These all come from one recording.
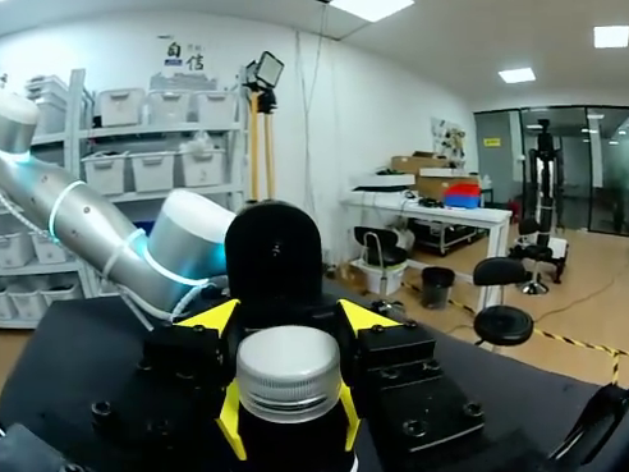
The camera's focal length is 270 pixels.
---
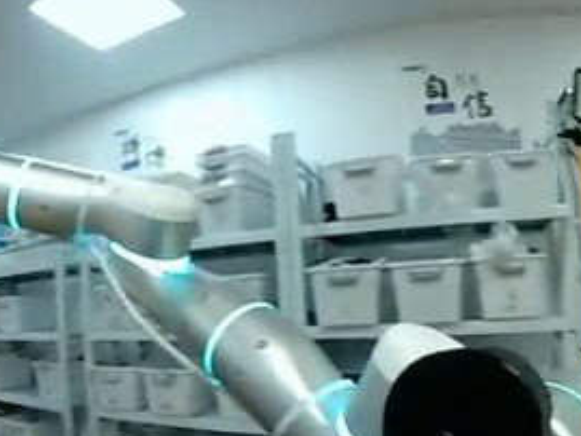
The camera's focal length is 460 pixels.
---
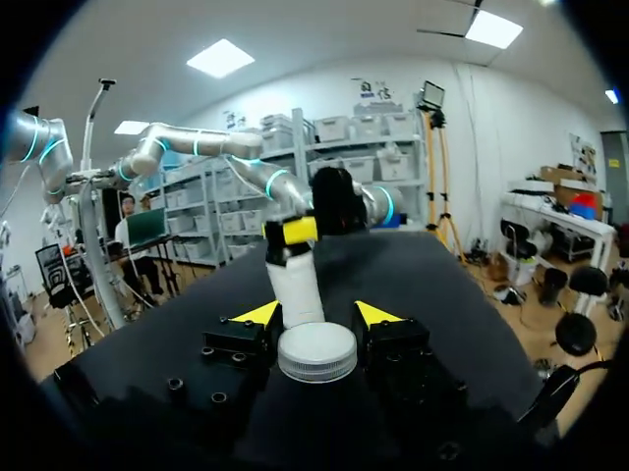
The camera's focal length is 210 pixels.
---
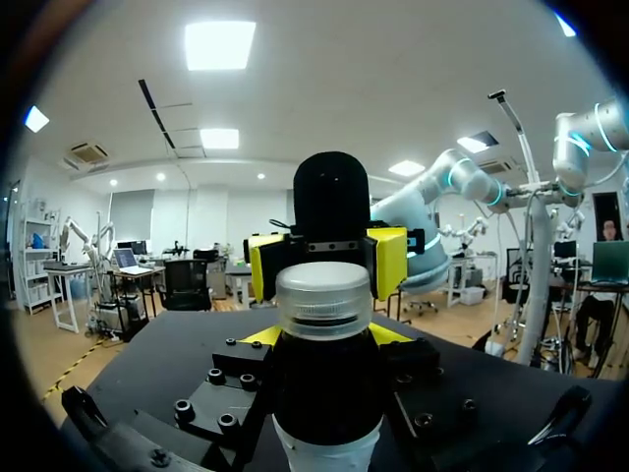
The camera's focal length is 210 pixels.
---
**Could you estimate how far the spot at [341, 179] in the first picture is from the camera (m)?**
Close to 2.65 m.

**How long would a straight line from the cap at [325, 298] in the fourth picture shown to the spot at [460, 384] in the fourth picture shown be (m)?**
It's about 0.31 m.

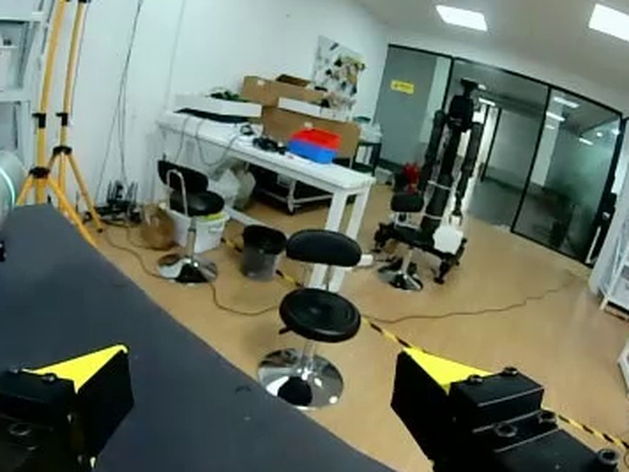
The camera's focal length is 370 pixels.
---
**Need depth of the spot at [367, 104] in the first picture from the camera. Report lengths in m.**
It's roughly 2.67 m from the lens.

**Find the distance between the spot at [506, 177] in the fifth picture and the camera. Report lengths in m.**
4.44 m.

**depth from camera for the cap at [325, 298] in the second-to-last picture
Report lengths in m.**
It's about 0.08 m away.

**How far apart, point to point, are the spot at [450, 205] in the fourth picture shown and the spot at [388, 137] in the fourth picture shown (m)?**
Roughly 3.33 m in a straight line.

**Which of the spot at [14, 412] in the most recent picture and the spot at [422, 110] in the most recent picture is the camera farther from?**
The farther one is the spot at [422, 110] in the most recent picture.

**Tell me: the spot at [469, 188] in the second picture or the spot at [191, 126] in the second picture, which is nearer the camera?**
Closer: the spot at [469, 188] in the second picture

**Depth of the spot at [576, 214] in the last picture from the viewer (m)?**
It's 4.03 m away.

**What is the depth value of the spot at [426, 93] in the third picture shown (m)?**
1.18 m or so.

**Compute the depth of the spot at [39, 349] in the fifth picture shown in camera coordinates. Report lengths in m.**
0.36 m.

